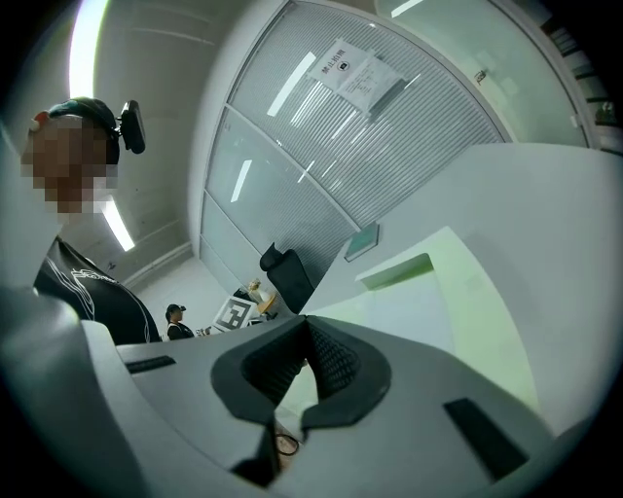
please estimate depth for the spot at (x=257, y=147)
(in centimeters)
105.6
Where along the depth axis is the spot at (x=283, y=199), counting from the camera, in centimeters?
119.0
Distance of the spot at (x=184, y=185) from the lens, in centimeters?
184.4
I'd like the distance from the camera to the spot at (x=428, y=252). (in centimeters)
22.2
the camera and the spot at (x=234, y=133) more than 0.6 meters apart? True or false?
True
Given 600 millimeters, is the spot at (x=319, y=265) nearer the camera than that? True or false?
False
